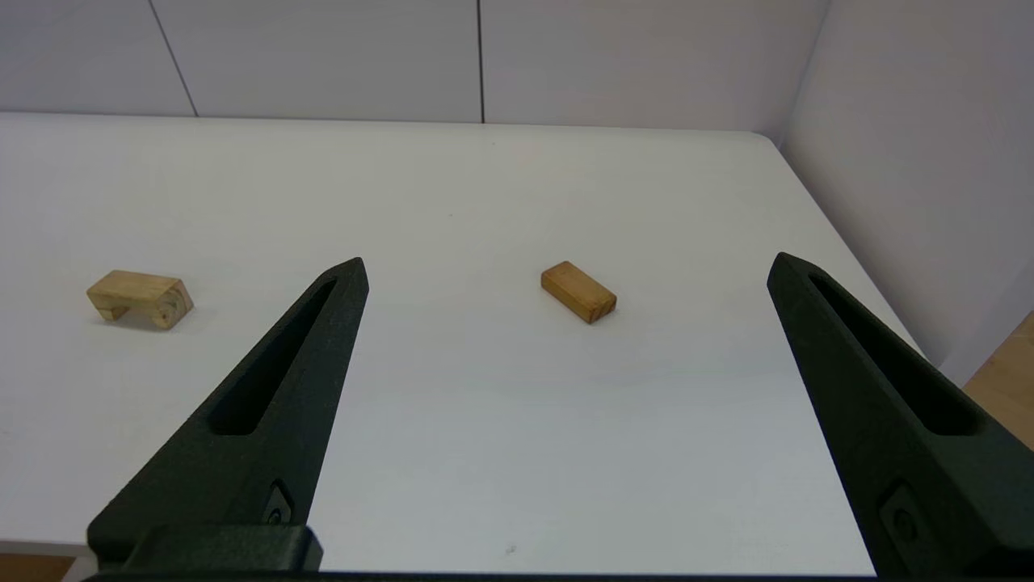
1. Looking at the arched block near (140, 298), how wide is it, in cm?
3.4cm
